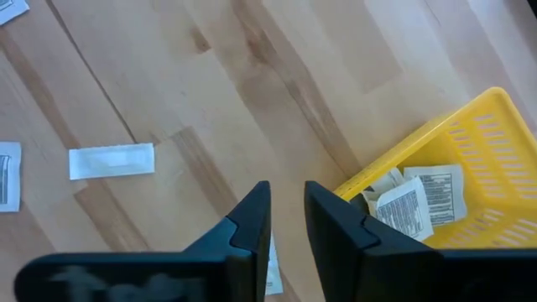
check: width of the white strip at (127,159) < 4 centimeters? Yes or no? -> yes
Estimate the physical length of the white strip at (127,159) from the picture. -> Roughly 6.1 centimeters at its longest.
